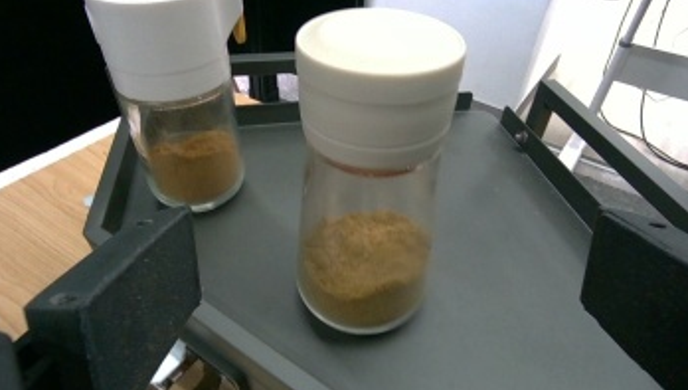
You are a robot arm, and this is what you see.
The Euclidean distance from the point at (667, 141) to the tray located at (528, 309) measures 202.5 cm.
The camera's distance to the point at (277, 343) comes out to 19.8 cm.
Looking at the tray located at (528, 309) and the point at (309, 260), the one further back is the tray located at (528, 309).
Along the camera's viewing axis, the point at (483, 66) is 177.3 cm out.
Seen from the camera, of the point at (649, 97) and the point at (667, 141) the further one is the point at (649, 97).
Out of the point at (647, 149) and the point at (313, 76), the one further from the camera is the point at (647, 149).
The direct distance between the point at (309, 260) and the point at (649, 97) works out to 244.1 cm.
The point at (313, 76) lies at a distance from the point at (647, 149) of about 201.1 cm.
